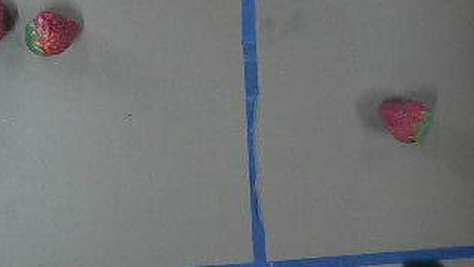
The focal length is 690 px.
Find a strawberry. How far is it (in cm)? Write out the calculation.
Location: (408, 117)
Edges: (405, 100), (405, 143)
Span in pixels = 143 - 100 = 43 px
Real span ~ 3.1 cm
Depth = focal length * real span / span in pixels = 690 * 3.1 / 43 = 49.7 cm
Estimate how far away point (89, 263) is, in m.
0.53
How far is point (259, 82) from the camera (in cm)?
51.2
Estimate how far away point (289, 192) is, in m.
0.52
